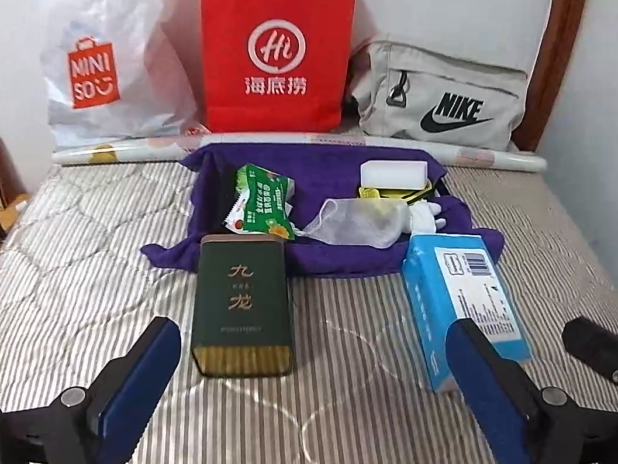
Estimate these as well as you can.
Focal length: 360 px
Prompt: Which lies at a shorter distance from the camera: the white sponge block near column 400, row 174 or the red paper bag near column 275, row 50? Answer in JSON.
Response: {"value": "white sponge block"}

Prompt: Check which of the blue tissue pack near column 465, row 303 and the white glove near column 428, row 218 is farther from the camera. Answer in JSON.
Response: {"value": "white glove"}

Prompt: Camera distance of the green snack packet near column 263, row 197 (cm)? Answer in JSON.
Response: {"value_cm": 41.0}

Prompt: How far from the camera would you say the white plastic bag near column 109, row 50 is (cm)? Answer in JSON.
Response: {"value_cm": 39.5}

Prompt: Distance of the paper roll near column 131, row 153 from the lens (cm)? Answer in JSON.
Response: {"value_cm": 49.0}

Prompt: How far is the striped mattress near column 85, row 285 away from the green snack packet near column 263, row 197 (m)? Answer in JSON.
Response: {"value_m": 0.232}

